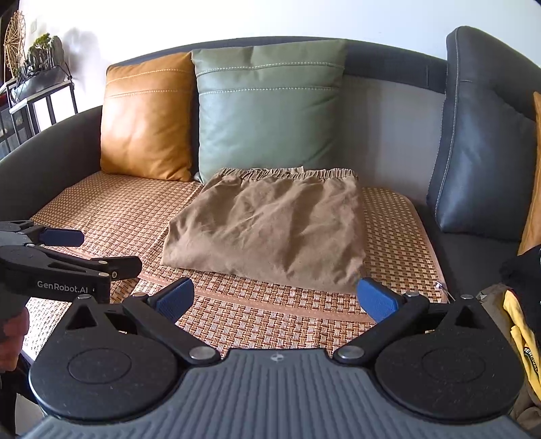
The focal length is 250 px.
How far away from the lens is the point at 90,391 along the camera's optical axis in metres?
0.03

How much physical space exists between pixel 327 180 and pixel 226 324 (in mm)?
354

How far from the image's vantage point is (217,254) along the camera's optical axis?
0.38 meters

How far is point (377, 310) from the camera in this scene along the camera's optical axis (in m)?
0.10

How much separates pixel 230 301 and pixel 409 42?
0.78 meters

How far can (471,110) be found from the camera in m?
0.42

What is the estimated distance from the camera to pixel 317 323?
297 mm

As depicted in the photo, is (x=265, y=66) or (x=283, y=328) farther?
(x=265, y=66)

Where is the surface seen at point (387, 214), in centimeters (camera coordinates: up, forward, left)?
(2.0, 55.1, -26.7)

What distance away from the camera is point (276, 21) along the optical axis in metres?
0.56

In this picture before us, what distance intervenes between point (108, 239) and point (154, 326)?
49.1 centimetres

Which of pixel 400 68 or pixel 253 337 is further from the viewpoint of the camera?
pixel 400 68

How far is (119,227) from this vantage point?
48.3 cm

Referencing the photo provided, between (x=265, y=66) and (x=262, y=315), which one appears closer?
(x=262, y=315)

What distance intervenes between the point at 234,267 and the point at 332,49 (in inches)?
20.70

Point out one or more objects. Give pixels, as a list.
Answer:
- plant [37, 78]

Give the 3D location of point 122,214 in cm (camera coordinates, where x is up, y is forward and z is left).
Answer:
(1.8, 52.3, 36.0)

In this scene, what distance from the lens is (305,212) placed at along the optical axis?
44.7cm
